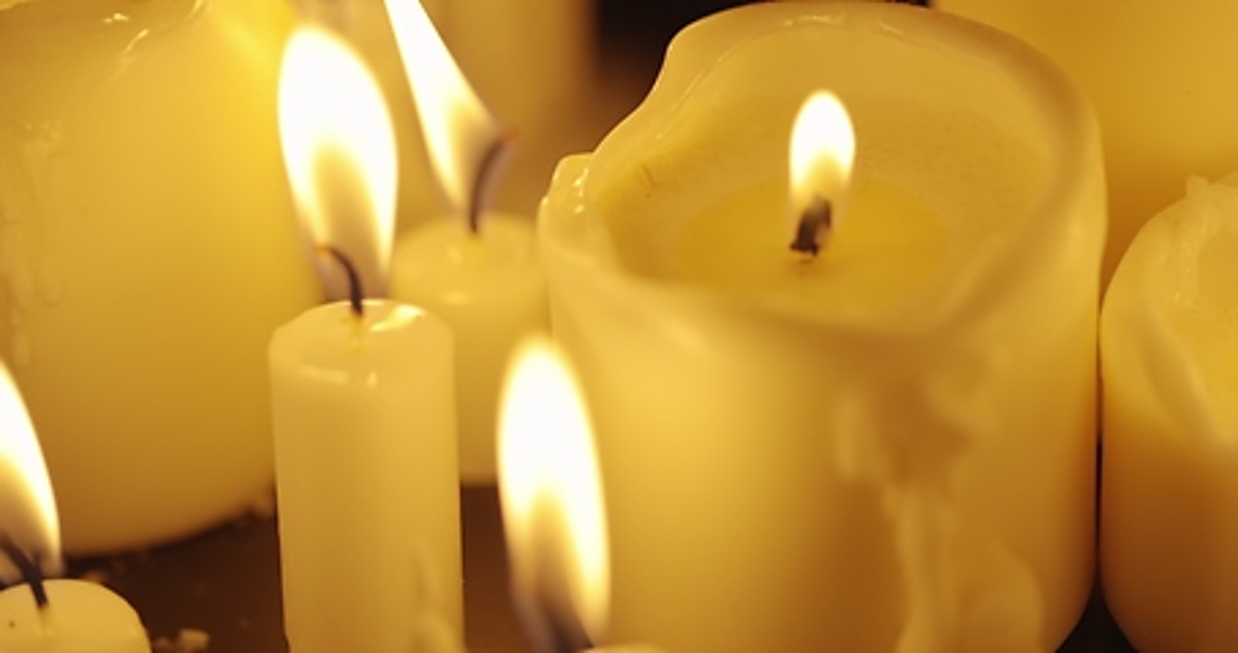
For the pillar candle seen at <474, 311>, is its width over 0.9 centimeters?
Yes.
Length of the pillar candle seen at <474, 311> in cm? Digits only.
3.7
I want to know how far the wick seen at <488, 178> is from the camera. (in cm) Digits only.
49.5
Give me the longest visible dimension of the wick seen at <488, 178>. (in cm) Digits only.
1.5
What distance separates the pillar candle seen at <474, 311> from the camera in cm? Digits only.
48.8
